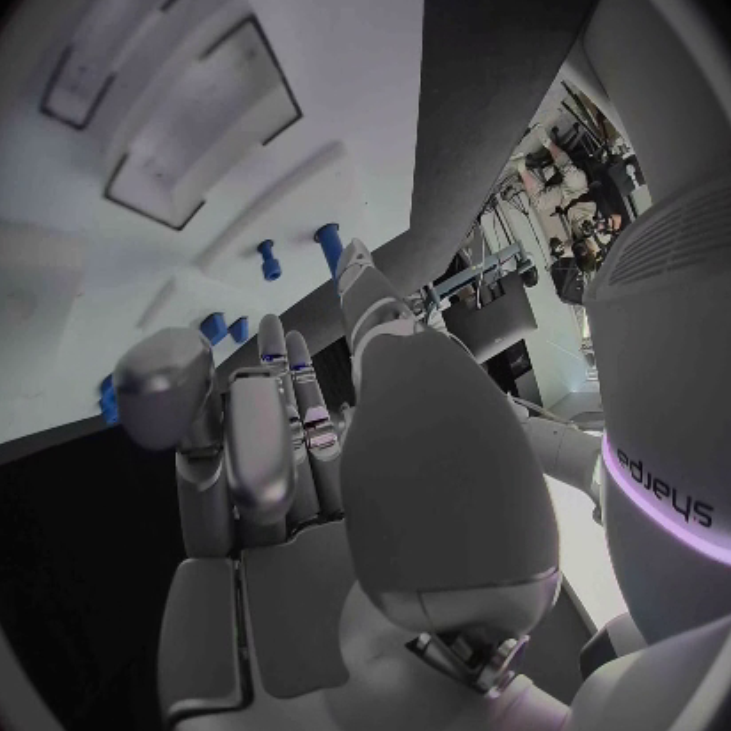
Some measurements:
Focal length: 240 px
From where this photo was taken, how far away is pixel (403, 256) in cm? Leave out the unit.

36.9

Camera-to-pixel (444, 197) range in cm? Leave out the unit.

24.8

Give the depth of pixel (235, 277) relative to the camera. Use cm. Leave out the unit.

16.5

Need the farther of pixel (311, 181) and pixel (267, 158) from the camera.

pixel (311, 181)

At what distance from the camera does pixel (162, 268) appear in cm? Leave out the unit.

11.1

